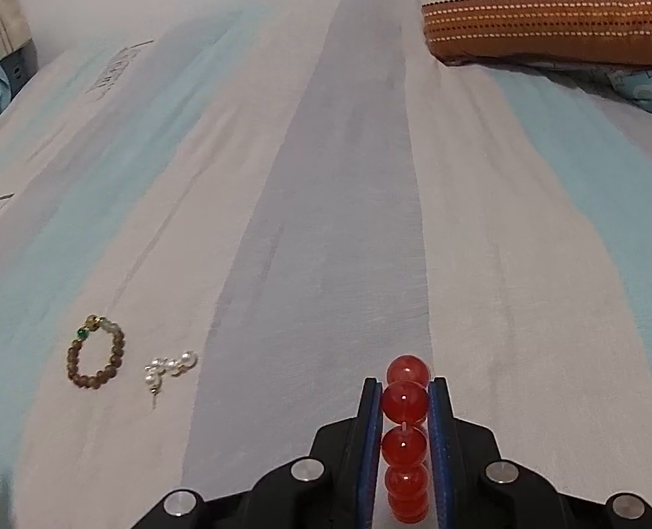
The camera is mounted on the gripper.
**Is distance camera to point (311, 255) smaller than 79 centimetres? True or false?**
true

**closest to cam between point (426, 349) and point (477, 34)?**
point (426, 349)

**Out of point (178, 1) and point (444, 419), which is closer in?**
point (444, 419)

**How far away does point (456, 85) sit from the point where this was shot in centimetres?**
about 54.3 centimetres

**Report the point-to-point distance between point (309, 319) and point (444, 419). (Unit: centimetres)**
about 18.8 centimetres

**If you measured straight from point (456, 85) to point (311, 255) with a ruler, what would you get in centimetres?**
about 39.3 centimetres

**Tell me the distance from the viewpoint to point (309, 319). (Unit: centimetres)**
about 27.5 centimetres

